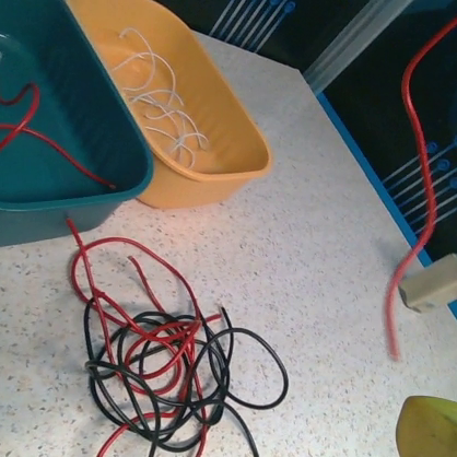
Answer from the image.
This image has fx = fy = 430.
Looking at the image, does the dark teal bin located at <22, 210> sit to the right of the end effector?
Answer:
Nope
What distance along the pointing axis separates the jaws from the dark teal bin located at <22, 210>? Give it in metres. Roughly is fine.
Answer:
0.15 m
